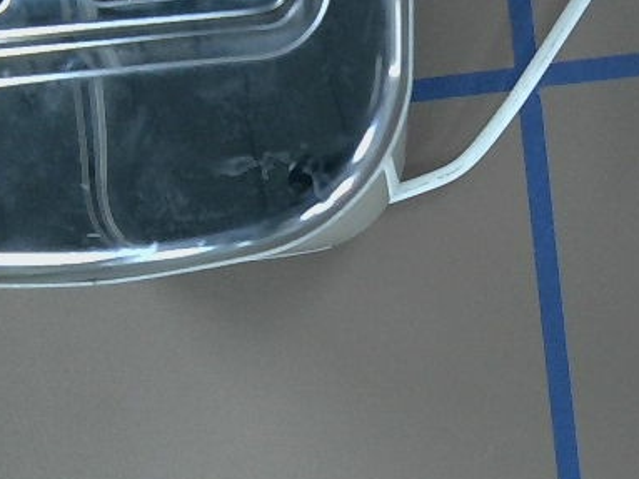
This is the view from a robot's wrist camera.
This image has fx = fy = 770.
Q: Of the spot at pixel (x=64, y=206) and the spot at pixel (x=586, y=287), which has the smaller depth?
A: Comparing how far the spot at pixel (x=64, y=206) and the spot at pixel (x=586, y=287) are from the camera, the nearer is the spot at pixel (x=64, y=206).
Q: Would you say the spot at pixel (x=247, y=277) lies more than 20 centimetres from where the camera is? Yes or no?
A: yes
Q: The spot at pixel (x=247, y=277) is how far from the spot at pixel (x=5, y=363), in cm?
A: Measured point to point, the spot at pixel (x=5, y=363) and the spot at pixel (x=247, y=277) are 11.8 centimetres apart.
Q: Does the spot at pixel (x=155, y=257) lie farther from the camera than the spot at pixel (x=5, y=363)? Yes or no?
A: no
